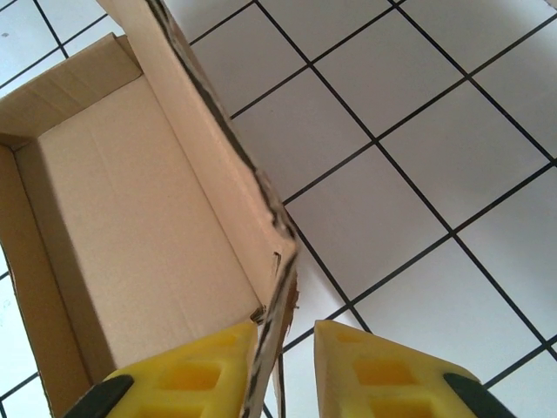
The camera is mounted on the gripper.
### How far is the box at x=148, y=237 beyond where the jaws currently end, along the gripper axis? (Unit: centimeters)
20.1 cm.

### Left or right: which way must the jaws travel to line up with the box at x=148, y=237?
Left.

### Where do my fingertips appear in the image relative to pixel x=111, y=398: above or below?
Above.

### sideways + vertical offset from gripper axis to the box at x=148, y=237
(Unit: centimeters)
Left 12.1 cm, down 8.7 cm.

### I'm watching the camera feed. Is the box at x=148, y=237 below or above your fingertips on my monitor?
Above.

